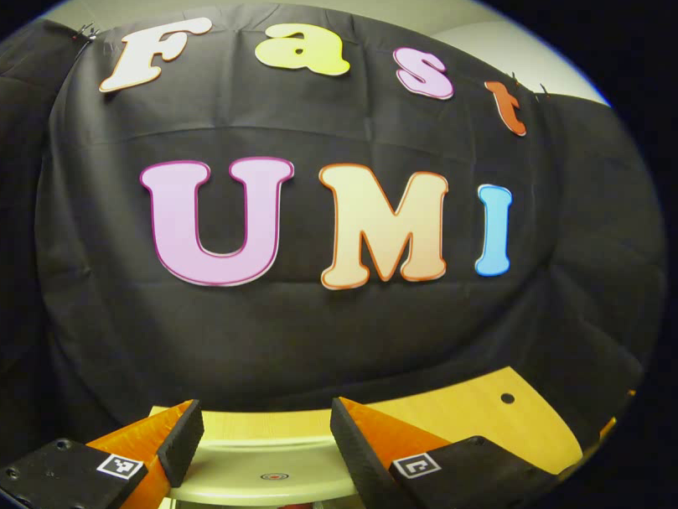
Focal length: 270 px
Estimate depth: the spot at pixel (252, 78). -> 421 millimeters
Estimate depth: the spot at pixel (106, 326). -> 444 millimeters
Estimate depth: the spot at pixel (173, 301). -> 474 millimeters
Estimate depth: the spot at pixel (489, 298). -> 724 millimeters
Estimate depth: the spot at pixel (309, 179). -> 503 millimeters
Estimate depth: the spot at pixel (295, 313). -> 561 millimeters
